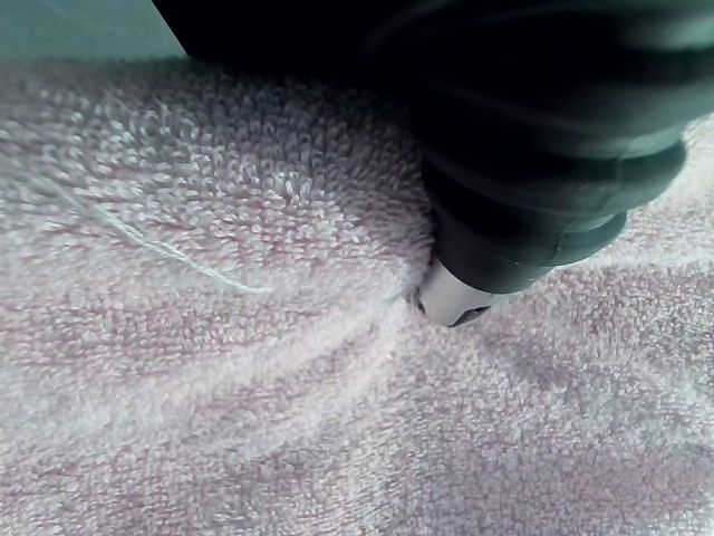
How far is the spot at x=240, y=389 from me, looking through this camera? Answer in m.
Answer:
Around 0.087 m
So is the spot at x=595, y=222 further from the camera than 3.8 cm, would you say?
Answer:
Yep
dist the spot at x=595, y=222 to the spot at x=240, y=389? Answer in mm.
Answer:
Around 89 mm
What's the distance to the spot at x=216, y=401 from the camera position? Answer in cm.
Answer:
Around 8.7 cm
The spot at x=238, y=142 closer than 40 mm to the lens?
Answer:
Nope
